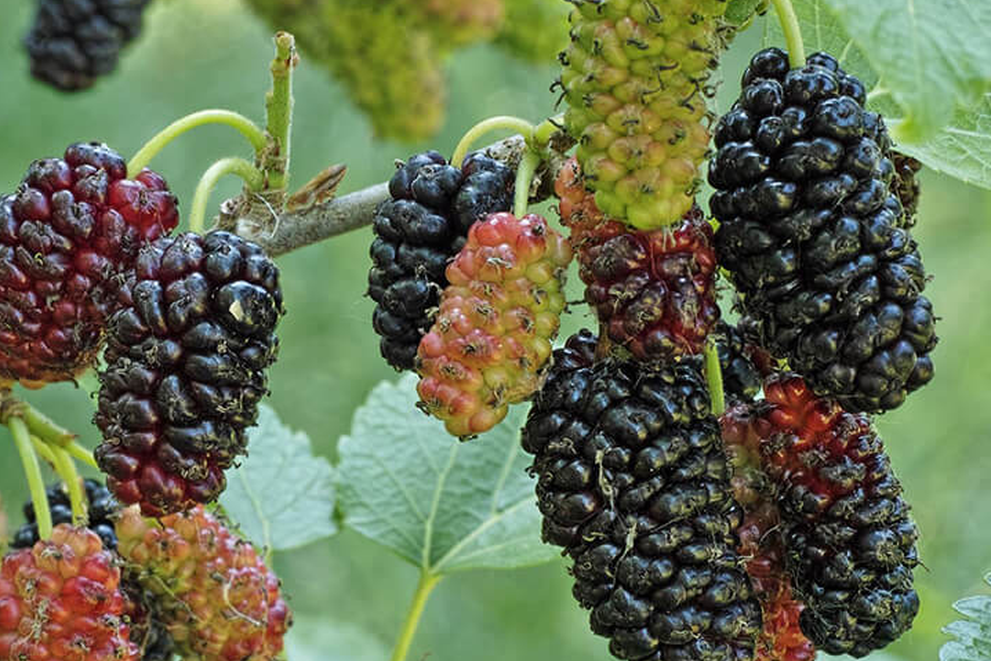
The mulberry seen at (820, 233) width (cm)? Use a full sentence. From the image, the width of the mulberry seen at (820, 233) is estimated at 1.2 centimeters.
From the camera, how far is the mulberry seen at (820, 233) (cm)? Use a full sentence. The mulberry seen at (820, 233) has a depth from the camera of 16.7 centimeters.
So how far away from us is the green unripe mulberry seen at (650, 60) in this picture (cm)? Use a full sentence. The image puts the green unripe mulberry seen at (650, 60) at a depth of 16.6 centimeters.
